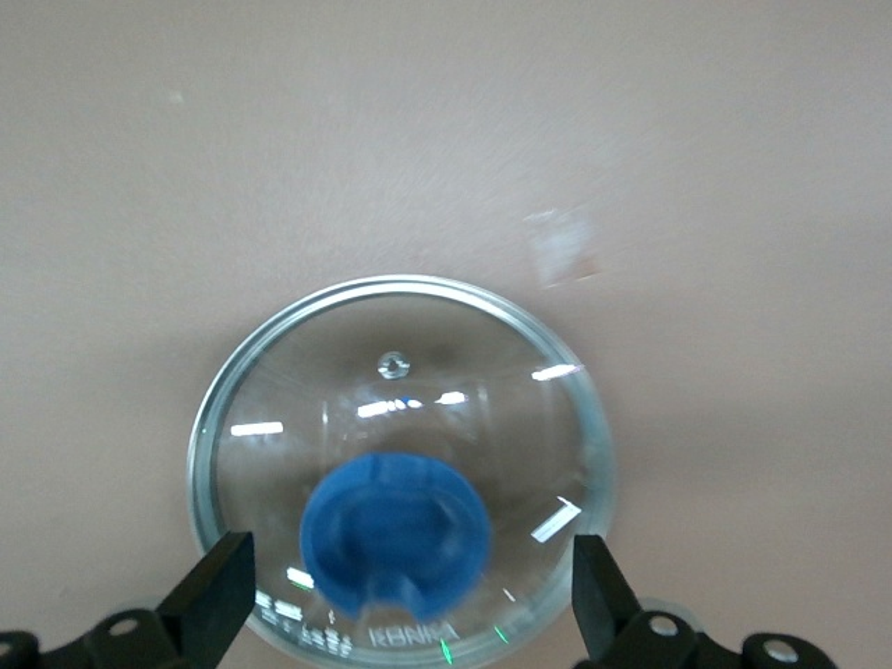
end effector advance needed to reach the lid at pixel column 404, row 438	6.2 cm.
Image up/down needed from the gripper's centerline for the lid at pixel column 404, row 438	Up.
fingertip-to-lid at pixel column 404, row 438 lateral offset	Left: 0.9 cm.
